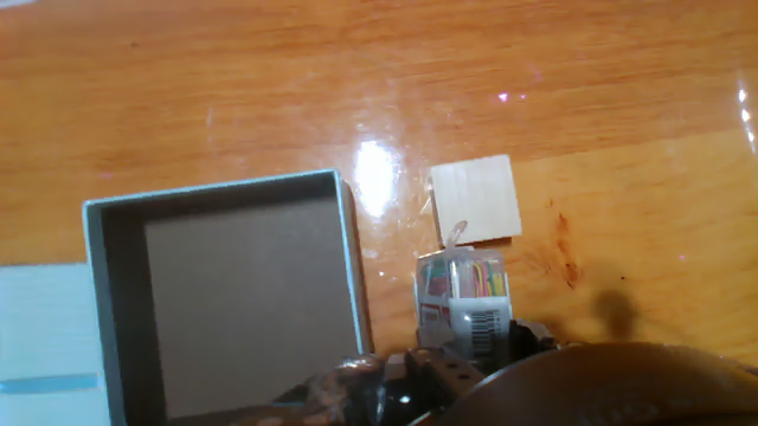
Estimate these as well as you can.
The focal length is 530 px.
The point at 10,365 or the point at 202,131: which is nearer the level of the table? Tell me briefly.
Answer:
It's the point at 202,131.
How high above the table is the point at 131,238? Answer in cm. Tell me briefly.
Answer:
It's 1.7 cm up.
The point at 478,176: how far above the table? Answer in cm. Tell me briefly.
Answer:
It's 4.4 cm up.
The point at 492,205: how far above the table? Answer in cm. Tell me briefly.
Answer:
Its height is 4.3 cm.
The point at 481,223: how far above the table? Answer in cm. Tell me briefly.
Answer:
It's 4.2 cm up.
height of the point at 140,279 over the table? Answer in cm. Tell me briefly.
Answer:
It's 1.6 cm up.
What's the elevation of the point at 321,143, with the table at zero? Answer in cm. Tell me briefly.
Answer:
Its height is 0.0 cm.
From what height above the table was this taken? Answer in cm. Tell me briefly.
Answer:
It's 36.3 cm up.
